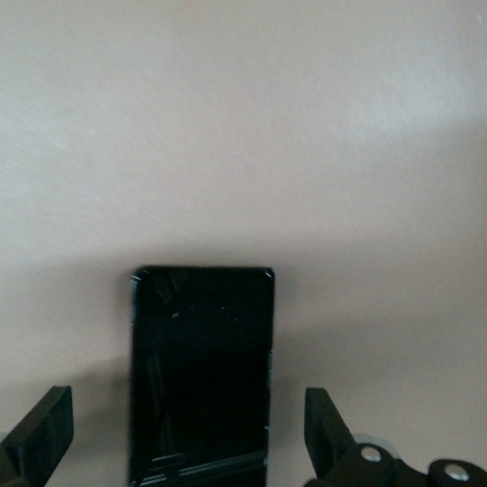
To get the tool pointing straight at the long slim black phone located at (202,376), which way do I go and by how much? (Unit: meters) right by 0.005, then up by 0.003
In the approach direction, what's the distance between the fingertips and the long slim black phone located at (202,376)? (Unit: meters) 0.013
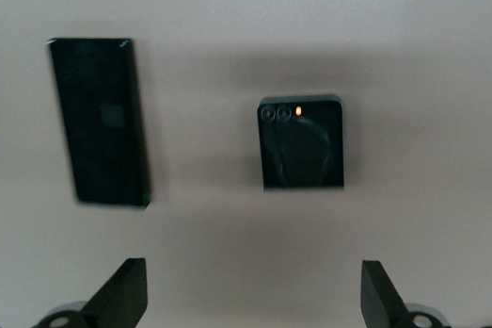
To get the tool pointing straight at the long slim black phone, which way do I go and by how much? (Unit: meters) left by 0.147, then up by 0.056
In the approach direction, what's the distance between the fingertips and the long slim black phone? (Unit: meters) 0.164
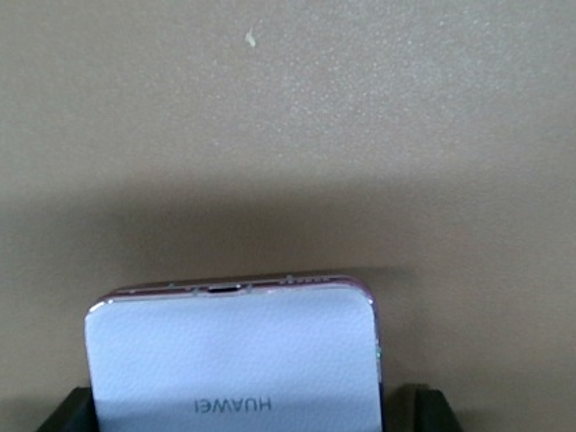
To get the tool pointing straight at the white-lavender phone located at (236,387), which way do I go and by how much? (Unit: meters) left by 0.003, then up by 0.021
